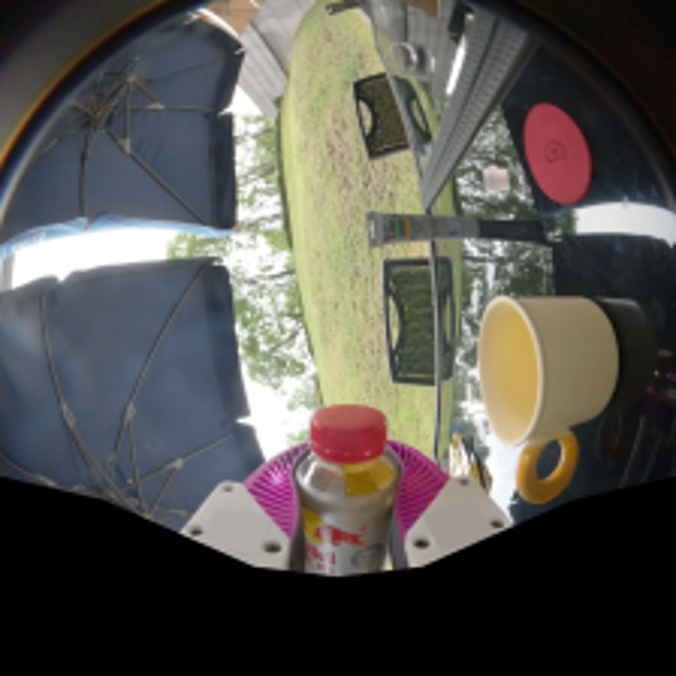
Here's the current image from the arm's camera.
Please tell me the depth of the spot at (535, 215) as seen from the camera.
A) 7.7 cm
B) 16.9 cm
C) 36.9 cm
B
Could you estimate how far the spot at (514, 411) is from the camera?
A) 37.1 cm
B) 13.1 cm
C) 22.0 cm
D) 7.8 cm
B
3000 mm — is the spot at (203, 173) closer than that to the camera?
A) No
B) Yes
B
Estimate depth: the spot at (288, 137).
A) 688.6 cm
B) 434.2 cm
B
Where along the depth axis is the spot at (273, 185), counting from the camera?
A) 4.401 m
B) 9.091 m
A
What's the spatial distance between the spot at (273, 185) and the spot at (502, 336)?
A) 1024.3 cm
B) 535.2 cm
B
